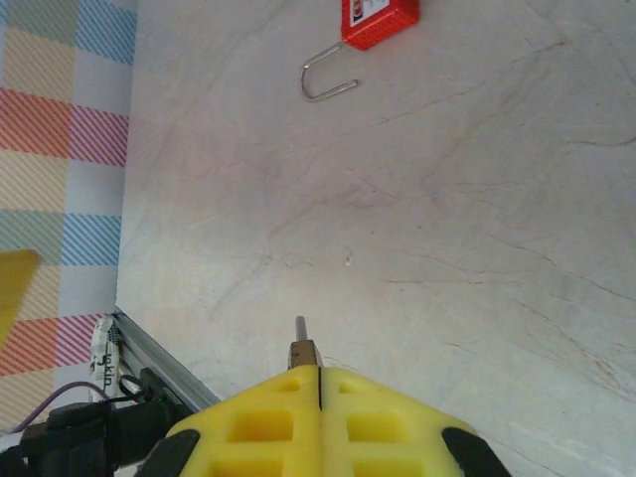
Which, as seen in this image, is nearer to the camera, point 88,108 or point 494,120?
point 494,120

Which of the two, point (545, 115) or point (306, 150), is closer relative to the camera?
point (545, 115)

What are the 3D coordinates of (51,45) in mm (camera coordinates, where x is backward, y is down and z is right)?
(-592, -298, -401)

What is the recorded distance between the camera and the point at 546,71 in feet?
0.57

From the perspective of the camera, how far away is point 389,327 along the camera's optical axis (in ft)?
0.77

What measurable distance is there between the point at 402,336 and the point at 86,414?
33.0 cm

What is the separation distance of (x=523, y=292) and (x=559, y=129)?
0.244 ft

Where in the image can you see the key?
(300, 341)

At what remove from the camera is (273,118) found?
33.2cm

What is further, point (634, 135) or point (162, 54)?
point (162, 54)

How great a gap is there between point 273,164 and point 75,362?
0.57 m

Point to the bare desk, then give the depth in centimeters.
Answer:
[477,249], 19.7 centimeters

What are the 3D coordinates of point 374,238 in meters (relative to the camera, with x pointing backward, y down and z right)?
(-0.246, -0.001, 0.038)

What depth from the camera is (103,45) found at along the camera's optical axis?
2.091ft

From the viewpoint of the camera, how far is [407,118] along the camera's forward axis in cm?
23.0

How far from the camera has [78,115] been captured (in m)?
0.62

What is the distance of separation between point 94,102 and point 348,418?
725 mm

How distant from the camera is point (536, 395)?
0.17 metres

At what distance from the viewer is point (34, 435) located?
343 millimetres
